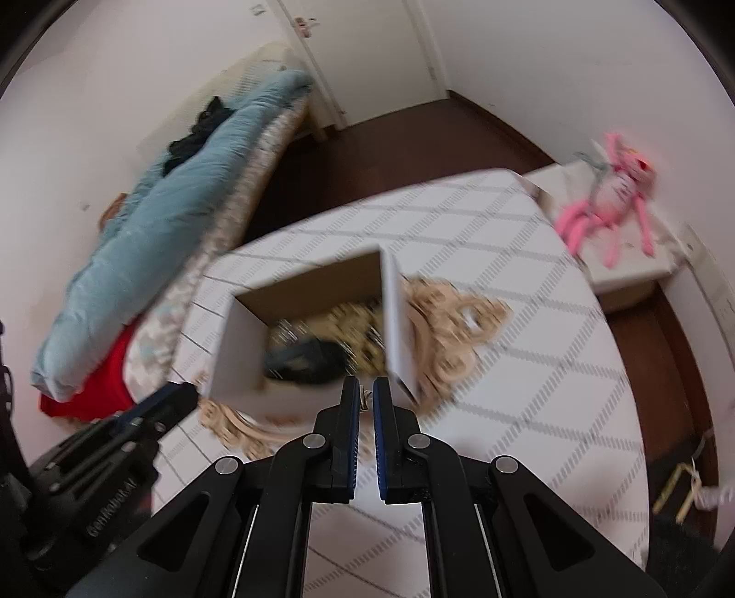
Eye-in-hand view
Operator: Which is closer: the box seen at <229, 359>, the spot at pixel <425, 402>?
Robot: The spot at pixel <425, 402>.
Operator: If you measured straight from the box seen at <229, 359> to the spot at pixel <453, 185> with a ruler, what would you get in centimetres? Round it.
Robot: Approximately 36cm.
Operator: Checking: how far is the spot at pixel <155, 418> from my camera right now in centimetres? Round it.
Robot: Approximately 10cm.
